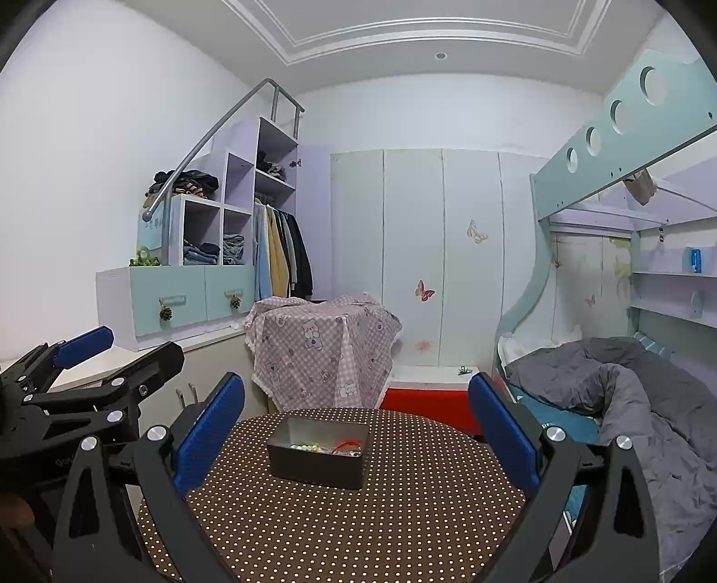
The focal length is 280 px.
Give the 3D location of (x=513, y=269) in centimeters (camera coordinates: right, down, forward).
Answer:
(97.1, -14.1, 159.0)

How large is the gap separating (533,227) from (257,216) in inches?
65.47

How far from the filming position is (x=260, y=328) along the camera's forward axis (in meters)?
1.22

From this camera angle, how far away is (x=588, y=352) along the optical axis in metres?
1.11

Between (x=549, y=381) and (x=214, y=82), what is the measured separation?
2600 mm

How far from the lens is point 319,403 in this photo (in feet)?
3.79

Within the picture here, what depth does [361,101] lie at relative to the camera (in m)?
1.78

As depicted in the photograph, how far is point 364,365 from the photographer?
129.2 centimetres

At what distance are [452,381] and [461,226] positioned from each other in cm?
93.5

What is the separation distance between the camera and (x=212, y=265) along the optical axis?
1.11 m

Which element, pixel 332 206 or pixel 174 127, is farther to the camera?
pixel 332 206

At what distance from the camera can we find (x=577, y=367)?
1034mm

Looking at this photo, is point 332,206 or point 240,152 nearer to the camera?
point 240,152

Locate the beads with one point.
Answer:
[306, 447]

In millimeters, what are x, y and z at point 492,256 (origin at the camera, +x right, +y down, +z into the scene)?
(834, -220, 1625)

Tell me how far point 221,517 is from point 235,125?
183.6 cm

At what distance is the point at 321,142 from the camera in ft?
6.16
